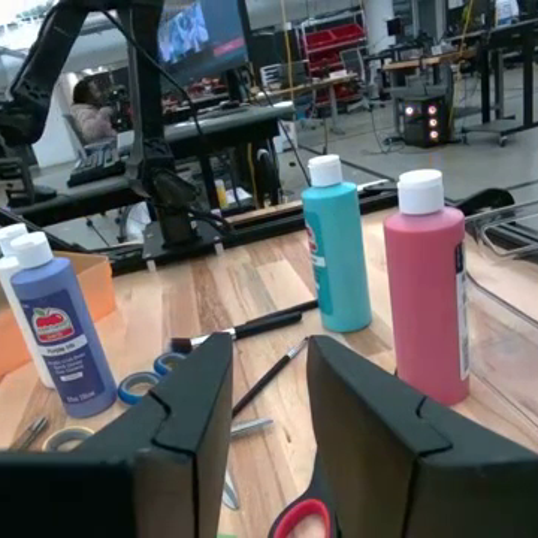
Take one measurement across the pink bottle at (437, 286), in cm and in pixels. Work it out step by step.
True span ≈ 4.7 cm
Endpoints: (389, 288), (465, 286)
Span in the image = √((465 - 389)² + (288 - 286)²) = 76 px
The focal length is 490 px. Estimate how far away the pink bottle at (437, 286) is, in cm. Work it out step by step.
Depth = focal length × true span / span in the image = 490 × 4.7 / 76 = 30.3 cm
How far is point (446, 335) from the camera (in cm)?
32.0
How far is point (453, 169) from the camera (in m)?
3.851
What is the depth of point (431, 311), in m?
0.314
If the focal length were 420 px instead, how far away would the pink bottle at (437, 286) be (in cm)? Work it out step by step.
Depth = focal length × true span / span in the image = 420 × 4.7 / 76 = 26.0 cm
